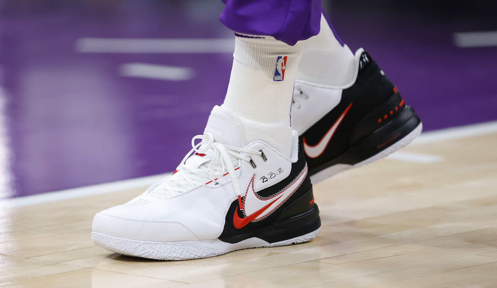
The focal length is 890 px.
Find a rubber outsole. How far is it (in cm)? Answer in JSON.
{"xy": [187, 247], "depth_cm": 116.4}
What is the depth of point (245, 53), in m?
1.200
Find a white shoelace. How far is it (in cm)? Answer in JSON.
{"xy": [205, 168], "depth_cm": 119.0}
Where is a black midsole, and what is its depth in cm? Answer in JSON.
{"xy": [375, 141], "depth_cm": 140.4}
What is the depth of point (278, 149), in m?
1.228
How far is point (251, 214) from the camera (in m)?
1.210
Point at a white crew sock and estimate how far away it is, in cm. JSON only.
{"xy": [264, 89], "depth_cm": 121.0}
